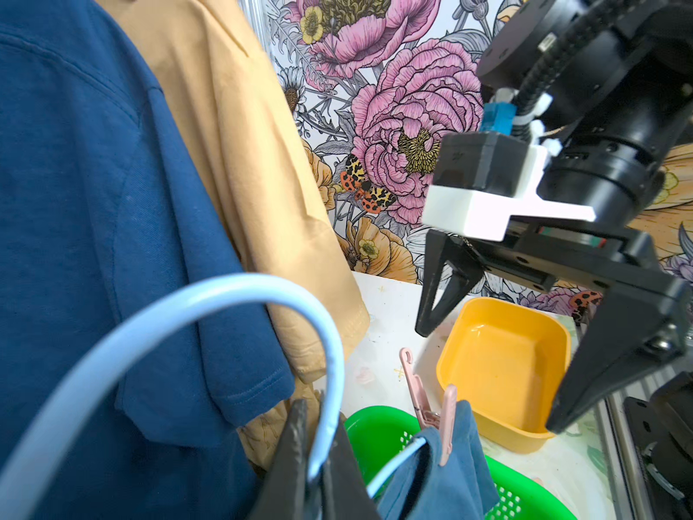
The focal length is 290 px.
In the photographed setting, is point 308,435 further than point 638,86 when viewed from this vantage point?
No

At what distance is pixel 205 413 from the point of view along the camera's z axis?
20.3cm

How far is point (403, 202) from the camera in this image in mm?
734

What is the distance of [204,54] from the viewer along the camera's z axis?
0.139 m

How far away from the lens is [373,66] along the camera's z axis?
60.6cm

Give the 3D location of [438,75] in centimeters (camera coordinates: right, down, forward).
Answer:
(17.2, -33.3, 57.1)

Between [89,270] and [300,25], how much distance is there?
0.668 m

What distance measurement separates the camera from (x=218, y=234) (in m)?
0.169

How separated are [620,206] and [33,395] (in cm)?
39.6

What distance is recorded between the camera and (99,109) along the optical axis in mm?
124

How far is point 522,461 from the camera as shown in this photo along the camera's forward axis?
0.450m

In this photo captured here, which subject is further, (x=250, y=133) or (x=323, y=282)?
(x=323, y=282)

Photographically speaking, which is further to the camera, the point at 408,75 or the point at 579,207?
the point at 408,75

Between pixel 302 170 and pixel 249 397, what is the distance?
15.5cm

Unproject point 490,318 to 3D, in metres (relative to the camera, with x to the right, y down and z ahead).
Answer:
(0.286, 0.109, 0.625)

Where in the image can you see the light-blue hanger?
[179, 302]

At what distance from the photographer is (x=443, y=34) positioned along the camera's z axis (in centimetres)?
53.5

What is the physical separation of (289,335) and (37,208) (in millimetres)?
169
